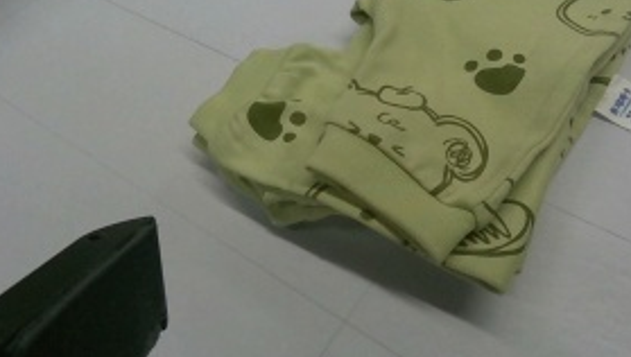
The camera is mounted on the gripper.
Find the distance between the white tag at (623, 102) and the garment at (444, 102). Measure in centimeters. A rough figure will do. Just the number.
9

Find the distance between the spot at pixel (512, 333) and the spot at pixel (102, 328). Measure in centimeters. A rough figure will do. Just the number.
16

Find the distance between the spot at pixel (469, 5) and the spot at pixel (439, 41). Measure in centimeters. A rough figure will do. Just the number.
3

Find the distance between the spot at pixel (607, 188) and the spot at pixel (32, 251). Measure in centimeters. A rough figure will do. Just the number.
26

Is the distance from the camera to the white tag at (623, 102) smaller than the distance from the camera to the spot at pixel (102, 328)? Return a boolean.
false

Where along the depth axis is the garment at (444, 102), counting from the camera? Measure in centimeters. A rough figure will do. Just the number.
22

